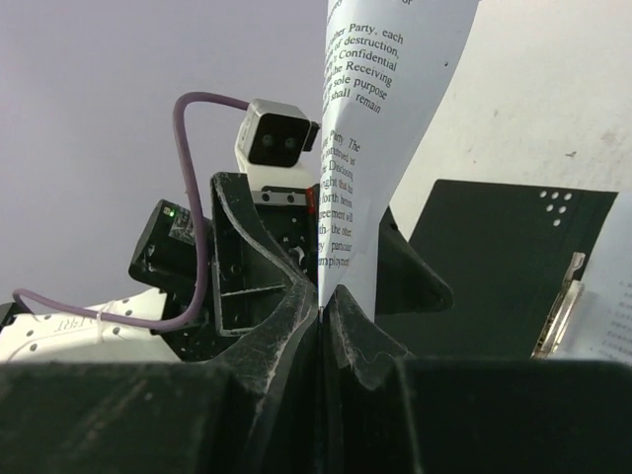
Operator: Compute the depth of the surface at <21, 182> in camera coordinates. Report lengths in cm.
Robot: Looks like 69.1 cm.
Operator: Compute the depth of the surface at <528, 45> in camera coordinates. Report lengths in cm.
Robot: Looks like 58.2 cm.
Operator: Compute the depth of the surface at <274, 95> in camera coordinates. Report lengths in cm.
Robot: Looks like 80.4 cm.
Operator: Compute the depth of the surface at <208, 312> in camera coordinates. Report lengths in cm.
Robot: Looks like 37.3 cm.
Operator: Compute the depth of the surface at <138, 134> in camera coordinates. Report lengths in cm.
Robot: Looks like 73.9 cm.
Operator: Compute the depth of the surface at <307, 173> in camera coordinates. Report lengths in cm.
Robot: Looks like 33.9 cm.
